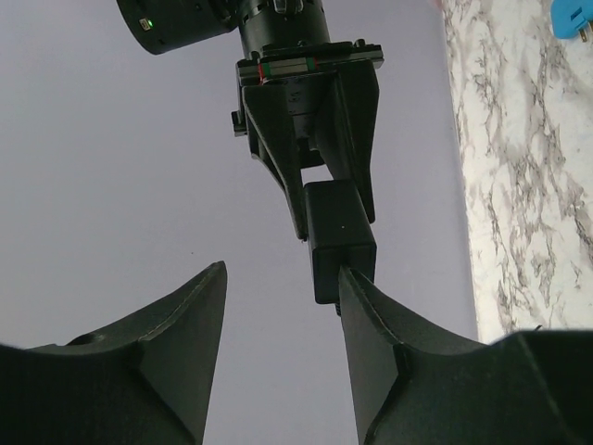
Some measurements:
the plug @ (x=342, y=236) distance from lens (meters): 0.145
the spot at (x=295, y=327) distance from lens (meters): 0.613
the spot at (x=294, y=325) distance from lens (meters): 0.614
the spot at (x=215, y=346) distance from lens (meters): 0.132
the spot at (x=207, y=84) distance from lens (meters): 0.678
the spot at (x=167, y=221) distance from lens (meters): 0.629
